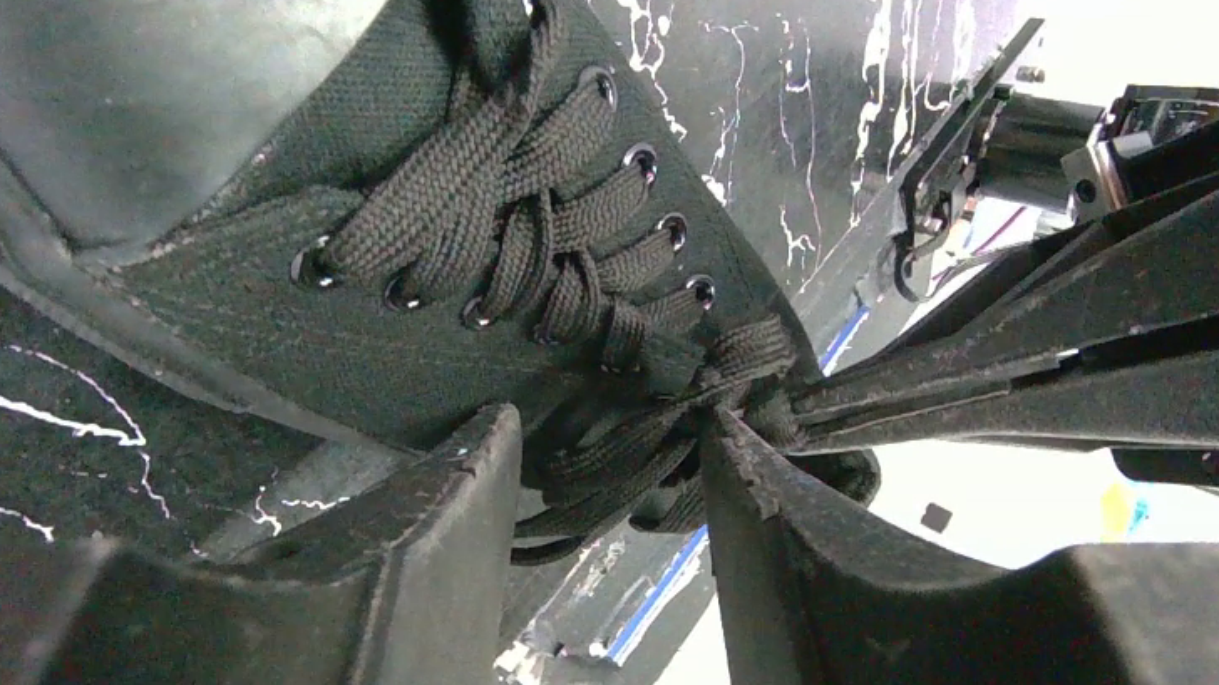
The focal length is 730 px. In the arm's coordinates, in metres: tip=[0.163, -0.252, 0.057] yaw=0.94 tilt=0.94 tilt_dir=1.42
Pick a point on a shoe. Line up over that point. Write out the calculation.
Shoe: pixel (461, 247)
Spot straight below the gripper: (606, 416)
Error right in the image: about -0.033 m
Error up in the image: about 0.048 m
Image right, in the arm's axes = (cos(yaw), sin(yaw)) = (cos(0.94), sin(0.94)) = (0.590, 0.808)
Image up, in the arm's axes = (-sin(yaw), cos(yaw)) = (-0.808, 0.590)
Move = error right * image right + error up * image up = -0.033 * (0.590, 0.808) + 0.048 * (-0.808, 0.590) = (-0.058, 0.002) m
Target = tip + move = (0.163, -0.252) + (-0.058, 0.002) = (0.105, -0.250) m
Distance to move = sqrt((-0.058)^2 + 0.002^2) = 0.058 m
Lined up before moving (within 0.02 m)? 0.058 >= 0.02, so no
